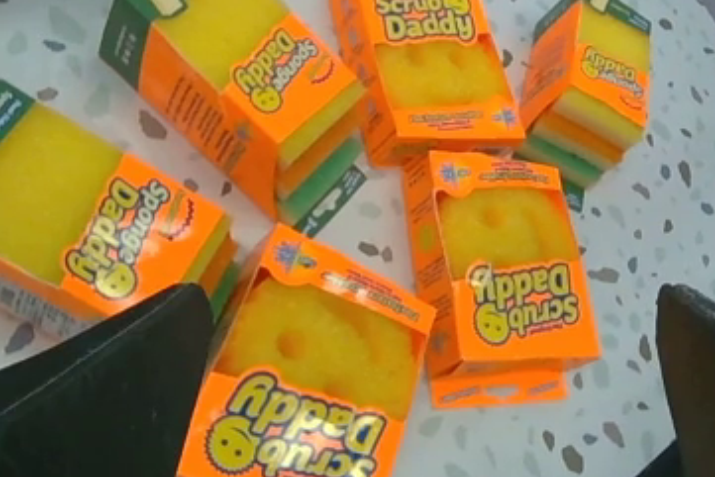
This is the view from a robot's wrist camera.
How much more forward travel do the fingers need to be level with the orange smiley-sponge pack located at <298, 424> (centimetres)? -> 7.2 centimetres
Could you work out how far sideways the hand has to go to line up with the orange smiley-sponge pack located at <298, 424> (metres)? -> Left by 0.073 metres
